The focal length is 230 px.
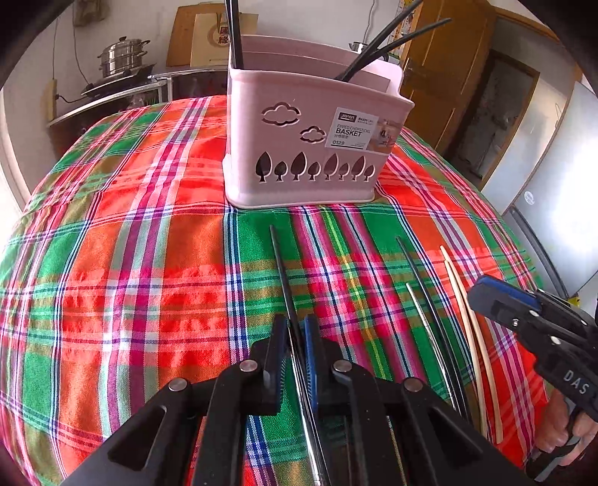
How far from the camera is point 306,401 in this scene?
10.1 cm

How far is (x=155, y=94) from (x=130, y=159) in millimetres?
931

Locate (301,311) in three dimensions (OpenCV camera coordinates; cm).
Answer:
(0.3, 2.9, 13.5)

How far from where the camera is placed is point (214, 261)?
0.14m

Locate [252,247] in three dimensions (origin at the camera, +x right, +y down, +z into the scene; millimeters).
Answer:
(-30, -10, 155)

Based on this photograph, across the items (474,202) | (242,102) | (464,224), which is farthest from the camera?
(474,202)

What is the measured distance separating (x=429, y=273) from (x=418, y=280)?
20 mm

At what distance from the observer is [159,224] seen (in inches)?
5.91

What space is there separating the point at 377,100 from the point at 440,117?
165.1 centimetres

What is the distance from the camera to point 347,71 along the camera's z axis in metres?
0.11

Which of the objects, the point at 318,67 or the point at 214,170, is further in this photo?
the point at 214,170

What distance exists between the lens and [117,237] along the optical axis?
13.5 centimetres

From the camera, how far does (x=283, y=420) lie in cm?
9.6

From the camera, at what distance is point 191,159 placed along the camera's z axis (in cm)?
20.8

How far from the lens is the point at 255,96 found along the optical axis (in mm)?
112

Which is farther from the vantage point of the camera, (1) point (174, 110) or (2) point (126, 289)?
(1) point (174, 110)

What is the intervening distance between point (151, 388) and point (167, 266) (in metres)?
0.08

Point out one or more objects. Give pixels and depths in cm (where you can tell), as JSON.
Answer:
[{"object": "metal chopstick", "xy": [427, 329], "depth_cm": 14.1}, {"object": "black chopstick", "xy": [282, 273], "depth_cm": 14.6}, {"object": "pink chopstick basket", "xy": [314, 150], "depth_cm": 15.8}, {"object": "steamer pot", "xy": [123, 62]}]
